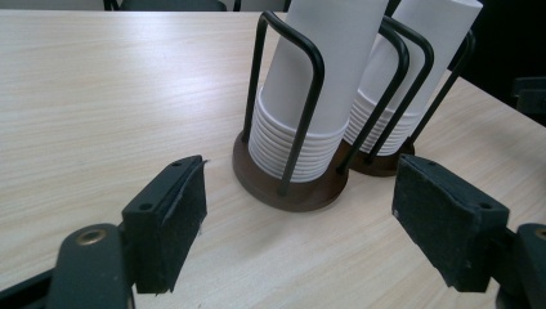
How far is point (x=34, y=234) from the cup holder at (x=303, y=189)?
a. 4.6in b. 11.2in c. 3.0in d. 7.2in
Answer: d. 7.2in
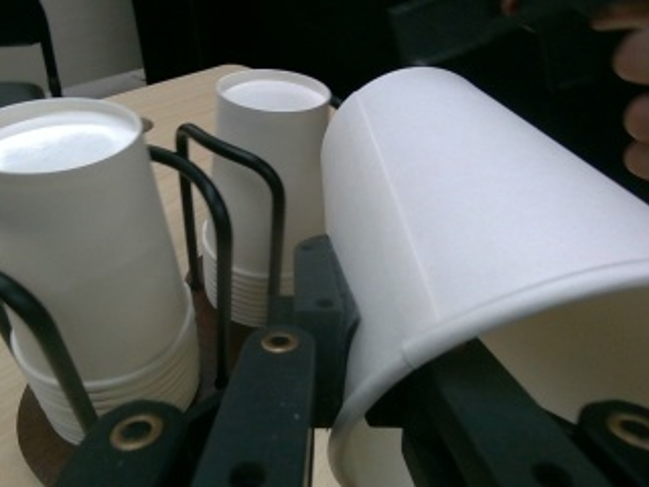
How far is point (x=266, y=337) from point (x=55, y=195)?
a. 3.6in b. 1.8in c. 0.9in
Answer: a. 3.6in
